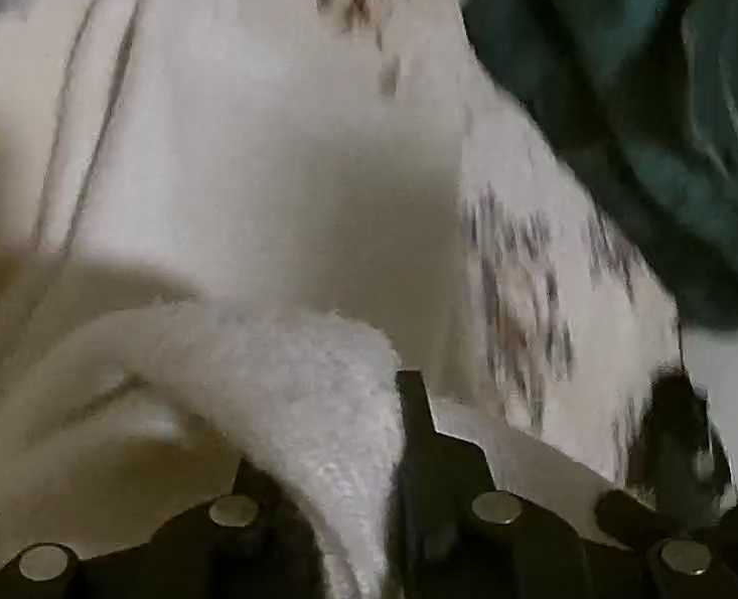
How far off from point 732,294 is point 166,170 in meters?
0.86

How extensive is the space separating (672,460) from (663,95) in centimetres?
44.7

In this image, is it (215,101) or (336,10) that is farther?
(336,10)

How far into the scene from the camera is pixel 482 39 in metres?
0.53

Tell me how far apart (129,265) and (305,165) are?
13.0 centimetres

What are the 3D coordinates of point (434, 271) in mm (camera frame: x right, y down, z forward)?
(45, -19, 419)

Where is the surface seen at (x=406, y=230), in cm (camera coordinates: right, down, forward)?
(2.4, -4.5, 40.1)

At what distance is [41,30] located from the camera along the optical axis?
0.718 ft

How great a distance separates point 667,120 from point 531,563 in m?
0.58

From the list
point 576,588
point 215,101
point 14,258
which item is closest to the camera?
point 576,588

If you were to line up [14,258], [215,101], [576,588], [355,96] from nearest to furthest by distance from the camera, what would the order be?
[576,588] < [14,258] < [215,101] < [355,96]

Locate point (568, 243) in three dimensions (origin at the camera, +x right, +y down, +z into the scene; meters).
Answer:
(0.210, -0.056, 0.622)

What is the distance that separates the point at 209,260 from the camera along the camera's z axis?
27.2cm

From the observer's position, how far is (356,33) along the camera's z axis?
1.291 ft

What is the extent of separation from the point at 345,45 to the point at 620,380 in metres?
0.53

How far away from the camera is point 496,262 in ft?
1.62

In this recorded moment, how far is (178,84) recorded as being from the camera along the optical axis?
0.882 feet

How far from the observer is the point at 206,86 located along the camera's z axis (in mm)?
284

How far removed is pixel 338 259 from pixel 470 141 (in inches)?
8.10

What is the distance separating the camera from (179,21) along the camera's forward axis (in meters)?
0.28

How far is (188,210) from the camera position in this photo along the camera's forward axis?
10.50 inches

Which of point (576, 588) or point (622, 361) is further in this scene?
point (622, 361)

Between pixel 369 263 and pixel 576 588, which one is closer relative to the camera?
pixel 576 588
